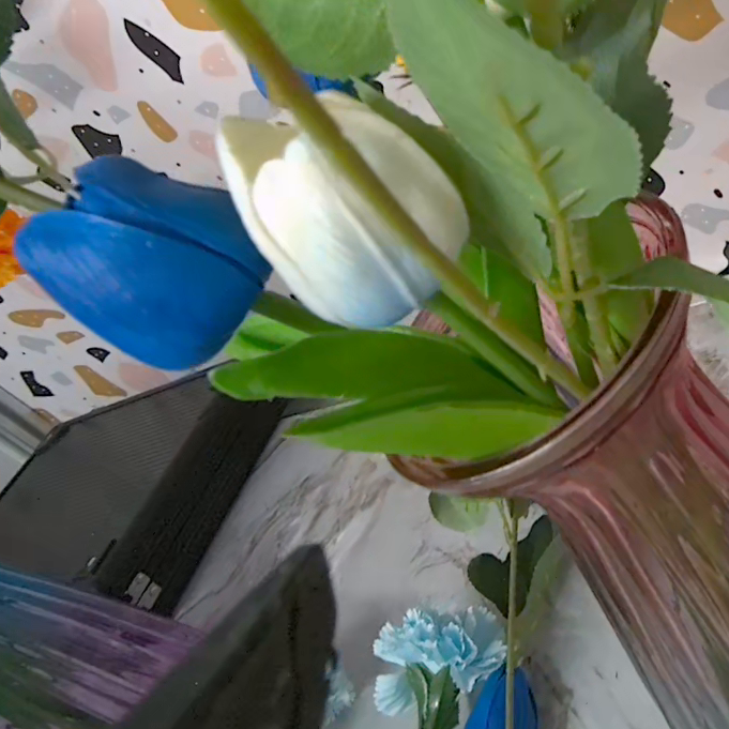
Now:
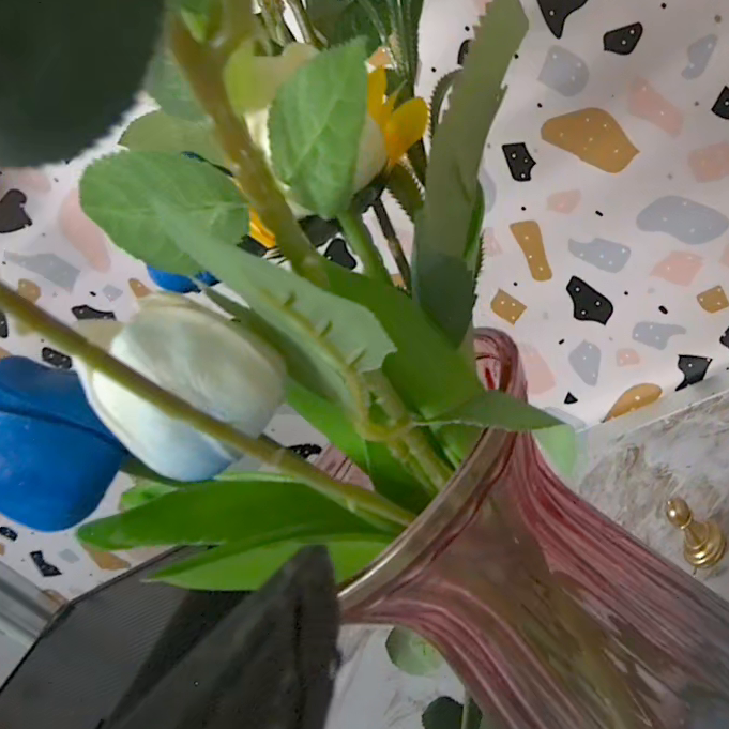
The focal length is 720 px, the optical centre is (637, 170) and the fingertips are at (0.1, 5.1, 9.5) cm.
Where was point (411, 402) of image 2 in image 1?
[595, 262]
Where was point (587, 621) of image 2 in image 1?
[717, 510]
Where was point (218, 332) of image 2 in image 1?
[408, 150]
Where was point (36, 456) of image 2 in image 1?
[163, 280]
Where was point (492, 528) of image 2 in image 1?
[647, 413]
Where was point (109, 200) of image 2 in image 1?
out of view
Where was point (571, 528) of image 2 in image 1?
[710, 418]
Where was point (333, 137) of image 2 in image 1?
out of view
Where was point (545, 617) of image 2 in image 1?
[681, 503]
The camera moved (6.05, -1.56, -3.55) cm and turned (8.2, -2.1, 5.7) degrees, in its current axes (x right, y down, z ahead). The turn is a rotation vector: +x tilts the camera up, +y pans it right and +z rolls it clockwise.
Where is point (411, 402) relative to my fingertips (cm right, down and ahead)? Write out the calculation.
Match in image 1: (595, 262)
Lens distortion: small
With the camera's turn undone = (595, 262) rotated by (-8.2, 2.1, -5.7) degrees = (635, 372)
Shift in x = 635 - 411 = 224 px
Pixels from centre = 635 - 637 = -2 px
Depth = (focal length * move right - pixels from centre * move ahead) / shift = (720 * 6.05 - (-2) * (-3.55)) / 224 = (4356 - 7.1) / 224 = 4348.9 / 224 = 19.4 cm
Right of the camera: about -6.1 cm
Down from the camera: about 5.8 cm
Offset = (right, down, depth) - fingertips = (-6.1, 5.8, 19.4) - (0.1, 5.1, 9.5) = (-6.2, 0.7, 9.9) cm
Would closing now pinch that exact spot? no
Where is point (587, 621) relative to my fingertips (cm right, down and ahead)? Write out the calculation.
Match in image 1: (717, 510)
Lens distortion: small
With the camera's turn undone = (717, 510) rotated by (-8.2, 2.1, -5.7) degrees = (794, 636)
Shift in x = 794 - 587 = 207 px
Pixels from centre = 794 - 637 = 157 px
Depth = (focal length * move right - pixels from centre * move ahead) / shift = (720 * 6.05 - 157 * (-3.55)) / 207 = (4356 - (-557.35)) / 207 = 4913.35 / 207 = 23.7 cm
Right of the camera: about -1.7 cm
Down from the camera: about 13.8 cm
Offset = (right, down, depth) - fingertips = (-1.7, 13.8, 23.7) - (0.1, 5.1, 9.5) = (-1.8, 8.7, 14.2) cm
Would closing now pinch that exact spot? no
